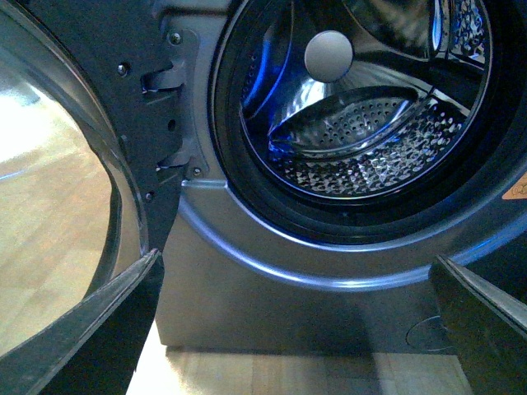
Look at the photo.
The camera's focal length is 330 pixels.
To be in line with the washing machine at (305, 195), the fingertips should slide 5.5 centimetres right.
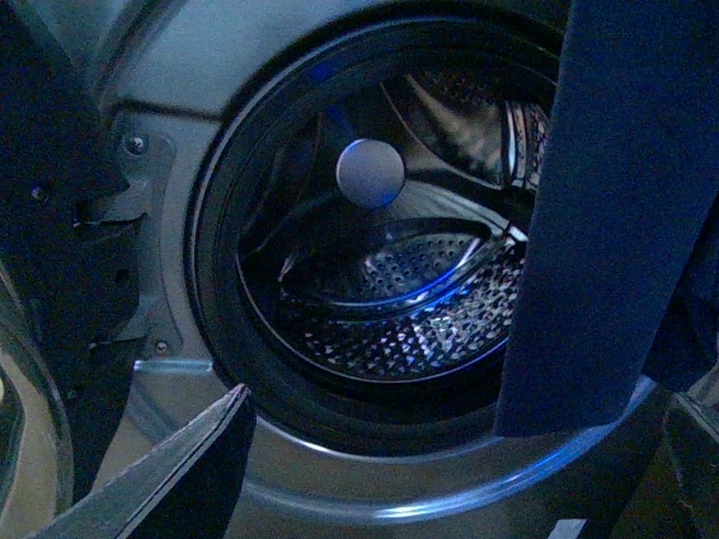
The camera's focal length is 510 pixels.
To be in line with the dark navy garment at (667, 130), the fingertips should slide 10.8 centimetres right.
